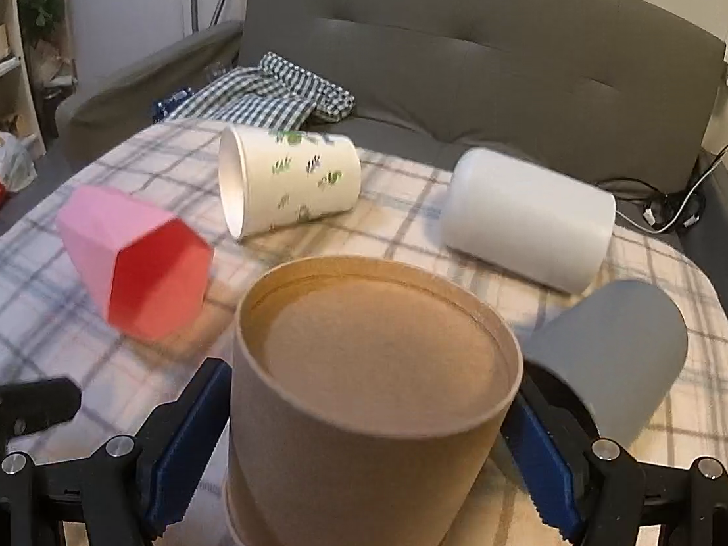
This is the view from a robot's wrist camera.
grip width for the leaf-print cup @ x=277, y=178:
2.3 inches
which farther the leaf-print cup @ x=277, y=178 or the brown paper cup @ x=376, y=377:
The leaf-print cup
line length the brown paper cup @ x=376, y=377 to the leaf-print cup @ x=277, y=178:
6.3 inches
